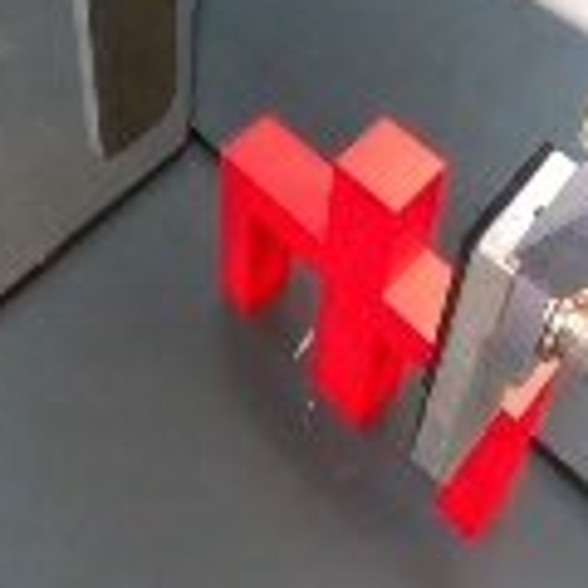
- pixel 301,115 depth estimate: 0.409 metres
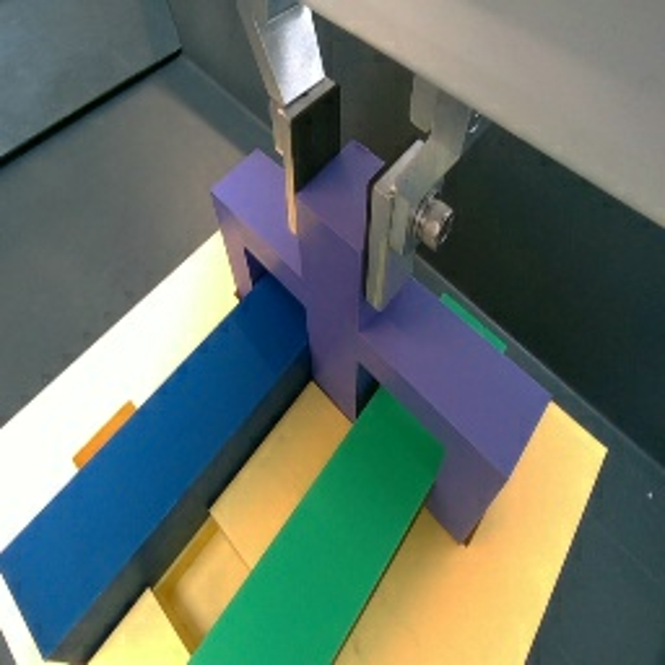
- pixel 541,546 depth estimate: 0.184 metres
